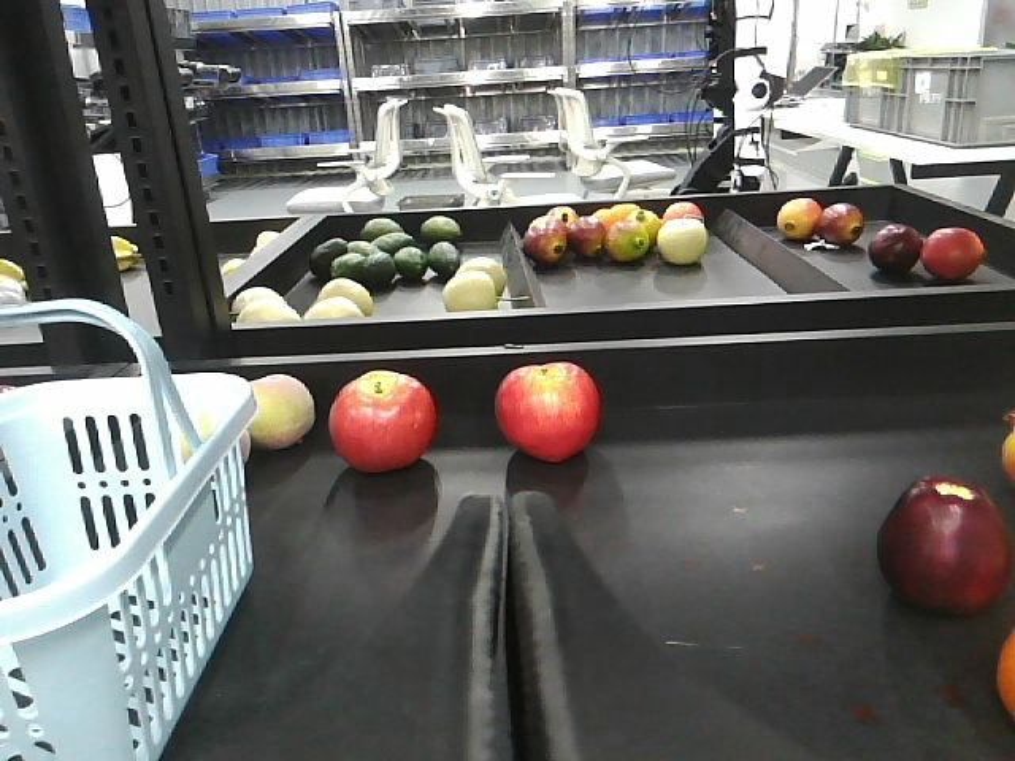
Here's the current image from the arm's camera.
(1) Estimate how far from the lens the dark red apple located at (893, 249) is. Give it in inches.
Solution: 46.4
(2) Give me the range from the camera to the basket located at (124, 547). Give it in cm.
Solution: 36.8
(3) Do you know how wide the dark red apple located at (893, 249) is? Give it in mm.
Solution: 72
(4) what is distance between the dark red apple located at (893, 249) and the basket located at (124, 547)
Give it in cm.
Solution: 113.8
